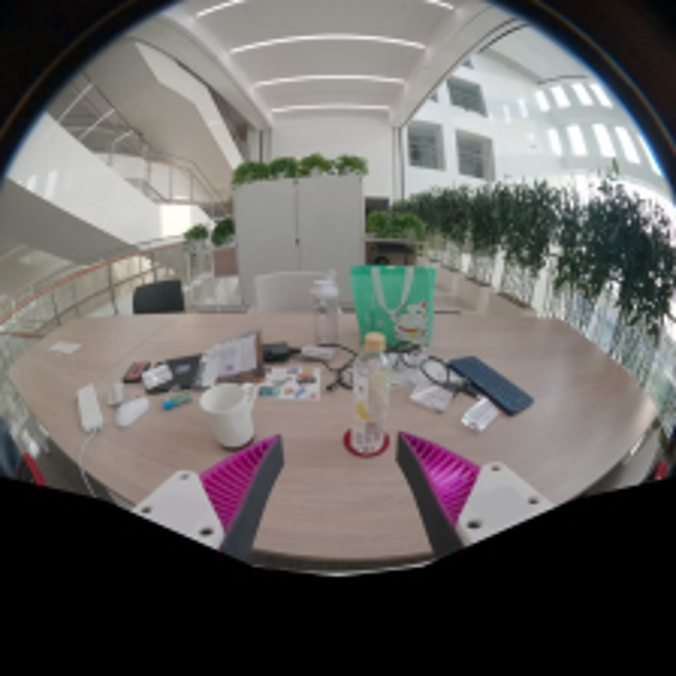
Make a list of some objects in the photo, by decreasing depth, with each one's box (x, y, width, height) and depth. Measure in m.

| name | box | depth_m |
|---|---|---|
| white cabinet | [232, 175, 133, 130] | 2.845 |
| black chair | [133, 281, 51, 33] | 1.494 |
| green tote bag | [350, 266, 88, 81] | 0.781 |
| clear water bottle | [311, 272, 27, 75] | 0.779 |
| black cable | [323, 344, 36, 48] | 0.677 |
| sticker sheet | [260, 365, 60, 36] | 0.661 |
| dark blue keyboard | [447, 356, 87, 57] | 0.624 |
| black cable | [419, 356, 61, 42] | 0.624 |
| white mug | [199, 383, 58, 67] | 0.469 |
| white computer mouse | [115, 398, 33, 28] | 0.464 |
| clear water bottle | [350, 332, 42, 124] | 0.383 |

